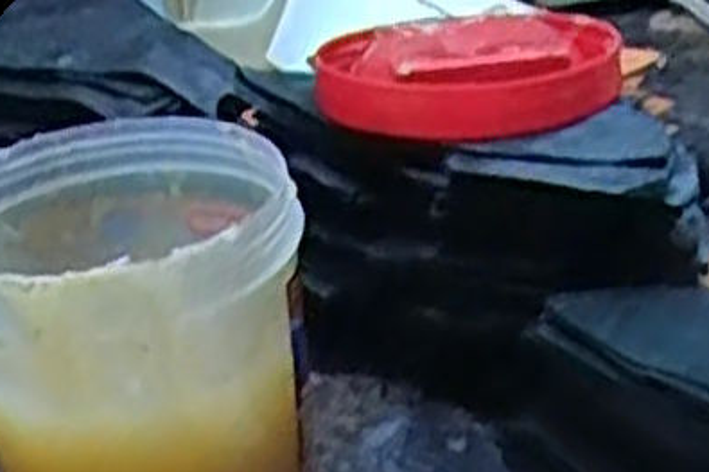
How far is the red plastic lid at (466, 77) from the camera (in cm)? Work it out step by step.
Endpoints: (315, 95), (620, 63)
Actual size: about 12.0 cm
Size in pixels = sqrt((620 - 315)^2 + (95 - 63)^2) = 307 px
Focal length: about 1360 px
Depth = focal length * actual size / size in pixels = 1360 * 12.0 / 307 = 53.2 cm
